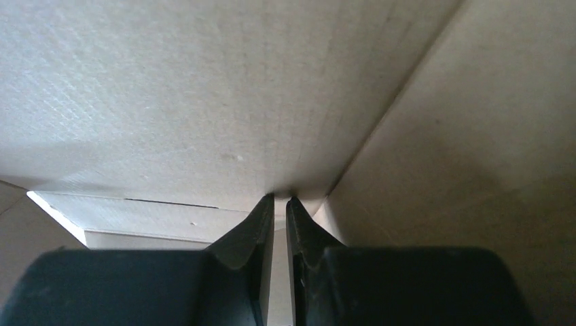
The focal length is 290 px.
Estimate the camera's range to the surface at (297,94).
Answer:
The surface at (297,94) sits about 0.077 metres away.
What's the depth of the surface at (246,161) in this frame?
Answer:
About 0.113 metres.
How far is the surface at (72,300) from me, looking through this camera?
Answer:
0.031 metres, roughly.
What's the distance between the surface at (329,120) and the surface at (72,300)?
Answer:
Around 0.072 metres.
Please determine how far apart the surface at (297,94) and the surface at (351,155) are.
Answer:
About 0.038 metres apart.
